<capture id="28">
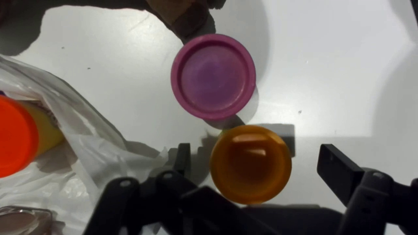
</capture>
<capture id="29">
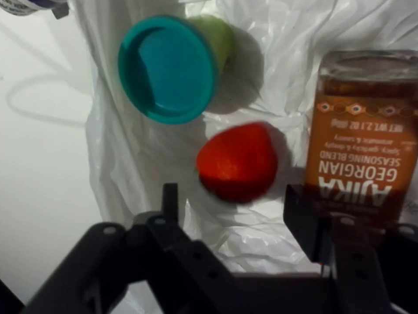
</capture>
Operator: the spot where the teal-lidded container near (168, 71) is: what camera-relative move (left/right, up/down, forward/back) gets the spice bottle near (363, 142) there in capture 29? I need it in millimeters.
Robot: left: 81, then up: 35, then forward: 22
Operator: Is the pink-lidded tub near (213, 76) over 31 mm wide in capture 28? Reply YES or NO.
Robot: YES
